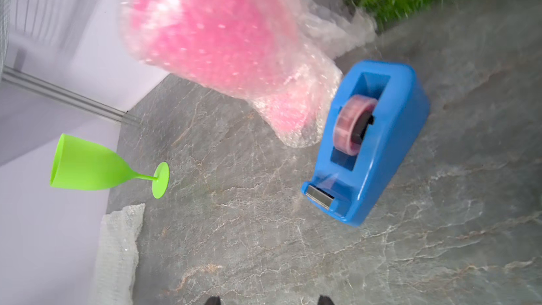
| width (the blue tape dispenser at (380,106)) | 7 centimeters |
| the blue tape dispenser at (380,106) to the bubble wrap at (239,43) straight line | 10 centimeters |
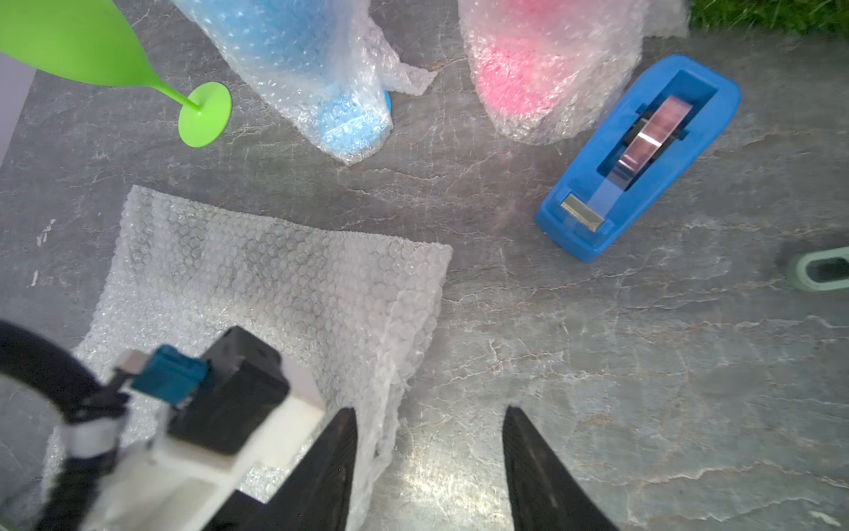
| the blue tape dispenser at (676,109) to the bubble wrap sheet at (552,52) straight line | 8 centimeters |
